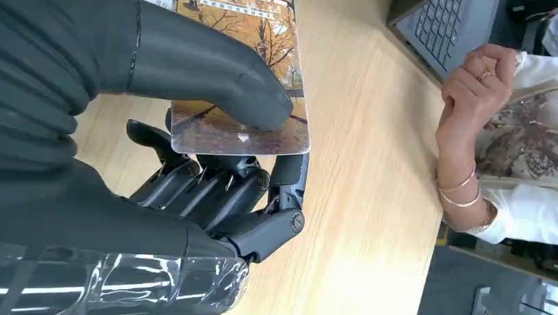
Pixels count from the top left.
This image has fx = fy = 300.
- I want to know how far the spot at pixel column 500, row 228 is from the camera.
- 487 millimetres
- Could you estimate how far the spot at pixel column 514, row 233 is from the camera?
- 493 millimetres
- Could you estimate how far the spot at pixel column 114, row 110 is from the camera?
- 196 millimetres
- Between the spot at pixel column 436, row 272 and the spot at pixel column 105, row 154, which is nearer the lens?
- The spot at pixel column 105, row 154
- Give an estimate of the distance between the spot at pixel column 436, row 272 and the spot at pixel column 500, row 228.
- 1901 millimetres
- How far is the spot at pixel column 434, row 174 from the spot at pixel column 445, row 51?
- 182 millimetres
- Distance of the spot at pixel column 105, row 154 relative to the spot at pixel column 114, row 110?
- 30 millimetres
